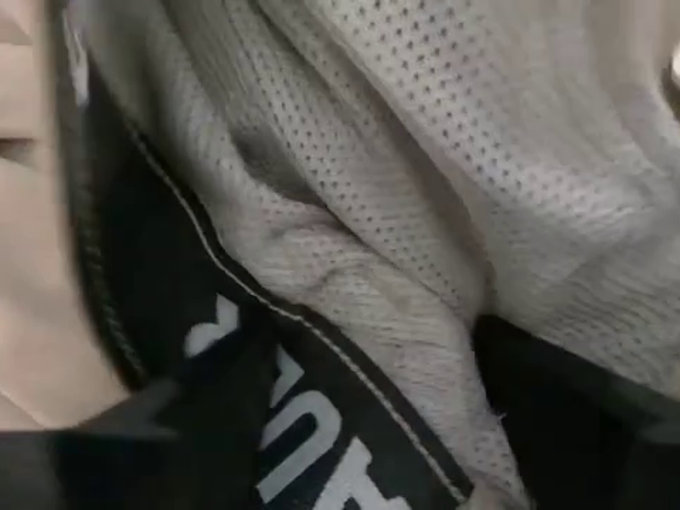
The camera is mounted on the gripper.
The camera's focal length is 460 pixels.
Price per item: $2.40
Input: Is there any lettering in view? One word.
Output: Yes
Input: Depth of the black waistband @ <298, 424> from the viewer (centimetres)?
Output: 9.8
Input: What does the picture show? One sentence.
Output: A close-up of crumpled grey mesh fabric with a black band bearing pale letters, lying by beige cloth, with dark, blurry gripper parts at the bottom.
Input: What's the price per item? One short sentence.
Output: The price is $2.40 per item.
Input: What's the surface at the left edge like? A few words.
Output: Beige, wrinkled fabric
